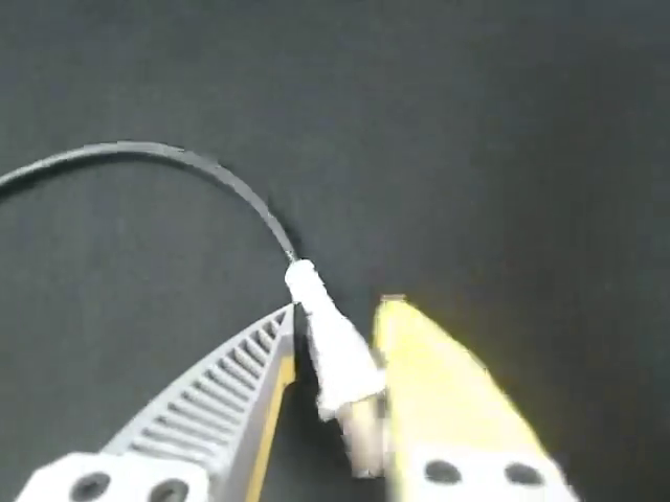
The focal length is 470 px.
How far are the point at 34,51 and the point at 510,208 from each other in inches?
6.35

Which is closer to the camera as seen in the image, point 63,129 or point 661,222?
point 661,222

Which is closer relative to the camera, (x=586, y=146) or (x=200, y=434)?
(x=200, y=434)

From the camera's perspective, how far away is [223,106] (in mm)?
150

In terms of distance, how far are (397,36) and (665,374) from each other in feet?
0.395

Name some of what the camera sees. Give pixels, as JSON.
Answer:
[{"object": "white two-prong plug", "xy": [335, 361]}, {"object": "black cord", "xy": [158, 156]}]

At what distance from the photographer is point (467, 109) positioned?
141 millimetres

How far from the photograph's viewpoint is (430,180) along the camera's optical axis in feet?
0.455

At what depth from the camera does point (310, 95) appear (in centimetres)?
14.7

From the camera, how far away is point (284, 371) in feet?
0.360

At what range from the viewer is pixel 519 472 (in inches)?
2.95

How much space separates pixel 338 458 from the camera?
13.5cm

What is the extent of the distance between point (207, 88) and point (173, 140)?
0.78 inches

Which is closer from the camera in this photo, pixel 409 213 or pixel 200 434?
pixel 200 434

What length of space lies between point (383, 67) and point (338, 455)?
0.115 metres

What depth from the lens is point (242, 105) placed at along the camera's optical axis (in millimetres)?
149

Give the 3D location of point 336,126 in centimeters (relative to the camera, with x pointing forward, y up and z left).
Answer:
(14.5, 3.6, -0.4)

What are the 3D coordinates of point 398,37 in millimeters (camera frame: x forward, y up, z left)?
(147, 64, -23)
